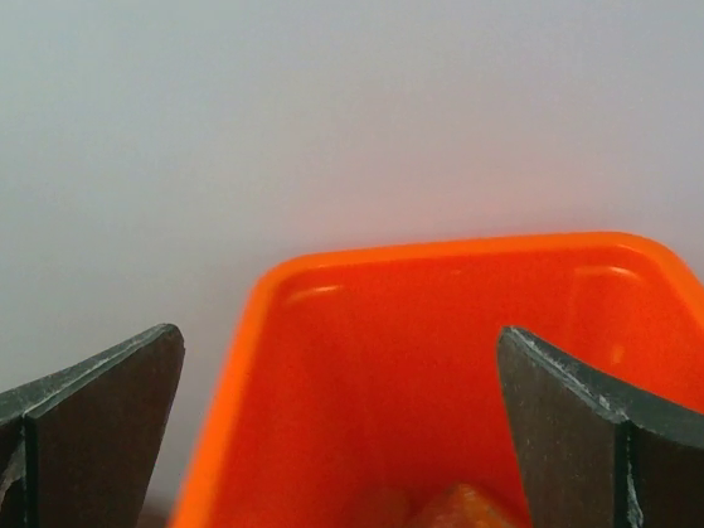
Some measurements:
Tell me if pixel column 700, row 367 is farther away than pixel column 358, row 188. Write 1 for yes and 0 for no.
0
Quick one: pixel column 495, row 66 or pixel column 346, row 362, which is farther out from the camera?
I'd go with pixel column 346, row 362.
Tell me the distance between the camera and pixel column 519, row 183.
40.3 cm, roughly.
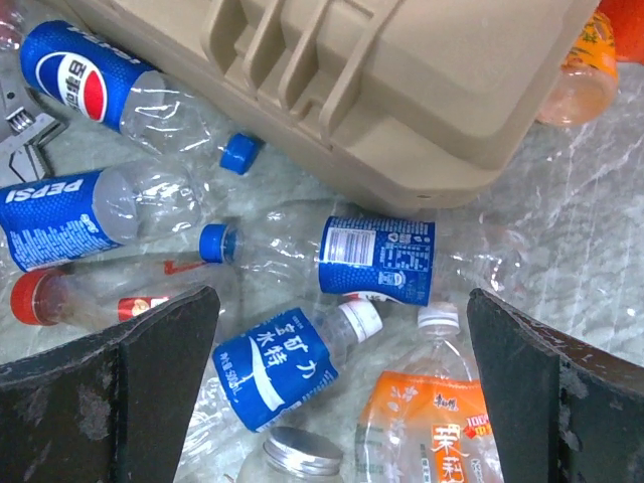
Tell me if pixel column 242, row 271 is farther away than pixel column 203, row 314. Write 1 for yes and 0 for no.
1
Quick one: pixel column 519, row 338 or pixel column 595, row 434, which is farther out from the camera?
I'd go with pixel column 519, row 338.
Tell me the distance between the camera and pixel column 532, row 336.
9.4 cm, roughly.
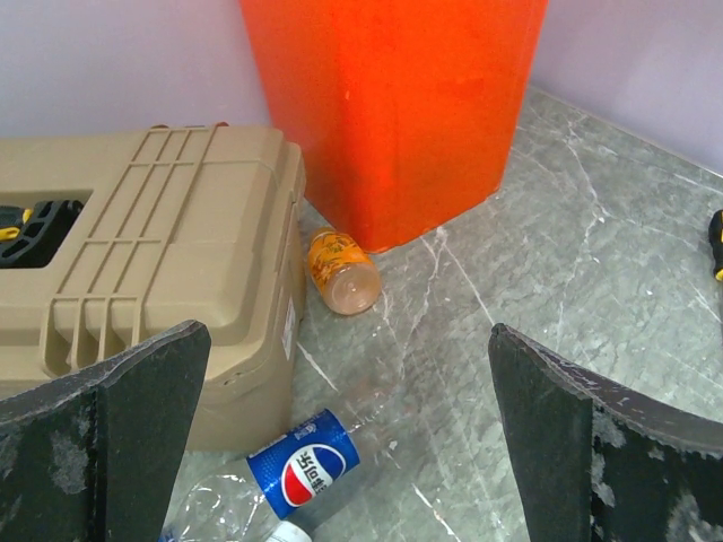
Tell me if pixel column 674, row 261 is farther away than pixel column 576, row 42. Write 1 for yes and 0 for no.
0
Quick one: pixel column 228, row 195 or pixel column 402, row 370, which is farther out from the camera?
I'd go with pixel column 402, row 370.
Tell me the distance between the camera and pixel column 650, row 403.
8.6 cm, roughly.
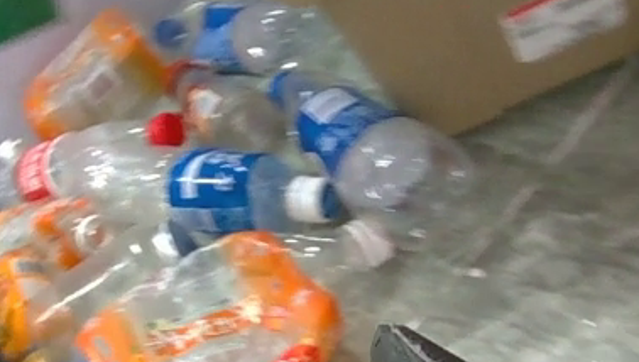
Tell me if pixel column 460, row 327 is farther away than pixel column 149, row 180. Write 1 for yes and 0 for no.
0
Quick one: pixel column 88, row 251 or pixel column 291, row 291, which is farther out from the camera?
I'd go with pixel column 88, row 251.
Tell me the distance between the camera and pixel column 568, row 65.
45.3 cm, roughly.
